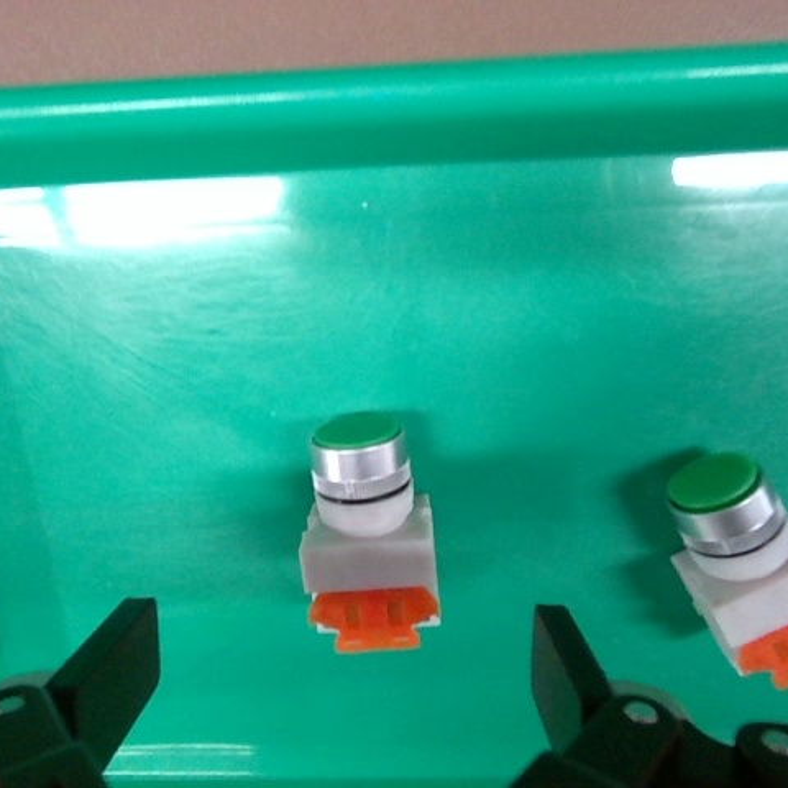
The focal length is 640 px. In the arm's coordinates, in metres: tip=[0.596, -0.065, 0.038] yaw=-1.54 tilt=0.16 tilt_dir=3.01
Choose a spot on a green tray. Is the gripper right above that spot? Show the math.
Green tray: at (186, 412)
Spot straight below the gripper: (350, 613)
Offset right in the image ~ -0.050 m
Offset up in the image ~ 0.051 m
Image right, in the arm's axes = (cos(yaw), sin(yaw)) = (cos(-1.54), sin(-1.54)) = (0.031, -1.000)
Image up, in the arm's axes = (-sin(yaw), cos(yaw)) = (1.000, 0.031)
Move = offset right * image right + offset up * image up = -0.050 * (0.031, -1.000) + 0.051 * (1.000, 0.031) = (0.049, 0.052) m
Goal = tip + move = (0.596, -0.065) + (0.049, 0.052) = (0.645, -0.013) m
Distance to move = sqrt(0.049**2 + 0.052**2) = 0.071 m
Lined up (within 0.02 m)? 0.071 >= 0.02, so no
